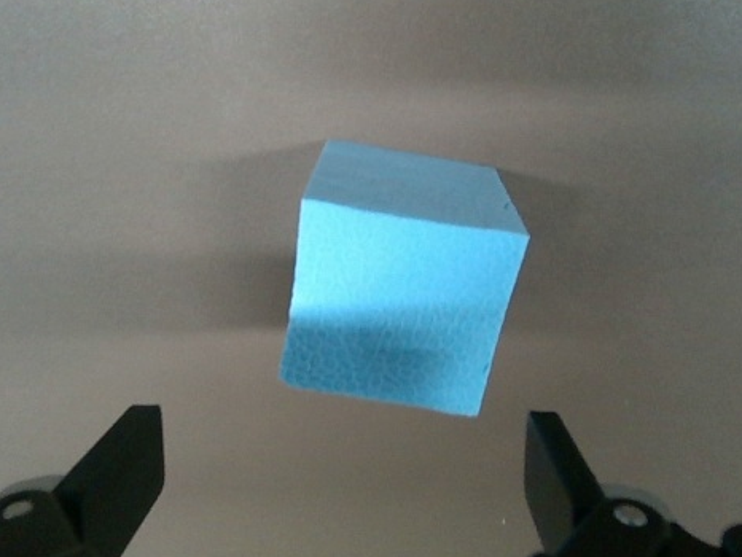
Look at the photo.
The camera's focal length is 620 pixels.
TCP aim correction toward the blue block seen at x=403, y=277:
right by 15 millimeters and up by 48 millimeters
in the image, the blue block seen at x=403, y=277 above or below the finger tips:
above
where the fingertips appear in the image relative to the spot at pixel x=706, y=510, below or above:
above
